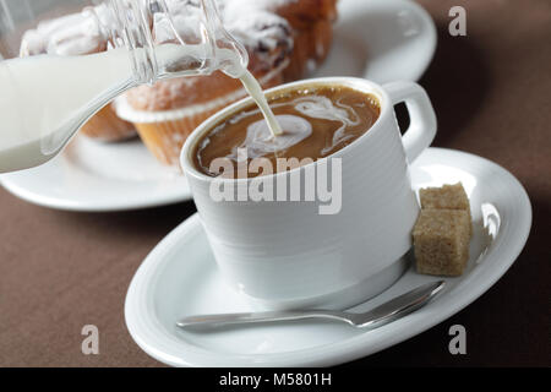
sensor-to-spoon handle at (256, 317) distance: 40 cm
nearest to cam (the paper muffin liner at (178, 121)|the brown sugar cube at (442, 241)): the brown sugar cube
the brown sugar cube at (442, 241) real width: 2 cm
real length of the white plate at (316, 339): 15 cm
